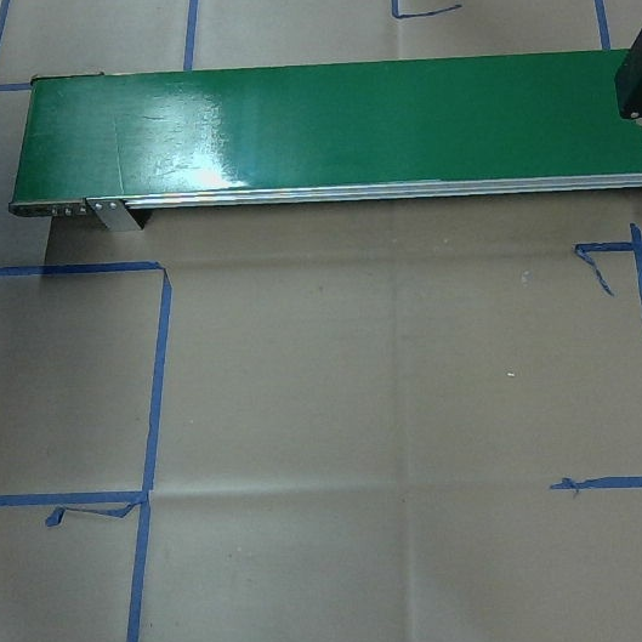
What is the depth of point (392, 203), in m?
0.907
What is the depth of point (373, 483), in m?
0.792
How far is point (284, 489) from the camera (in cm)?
79.7
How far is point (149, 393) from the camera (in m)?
0.837
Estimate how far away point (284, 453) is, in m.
0.806
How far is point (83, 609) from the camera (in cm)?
75.8
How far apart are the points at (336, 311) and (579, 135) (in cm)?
30.3
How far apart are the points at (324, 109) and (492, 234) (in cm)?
21.8
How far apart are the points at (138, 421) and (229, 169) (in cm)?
26.6
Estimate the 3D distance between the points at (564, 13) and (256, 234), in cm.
44.9
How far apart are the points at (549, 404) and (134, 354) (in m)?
0.416
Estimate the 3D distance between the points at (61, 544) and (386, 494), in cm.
30.3
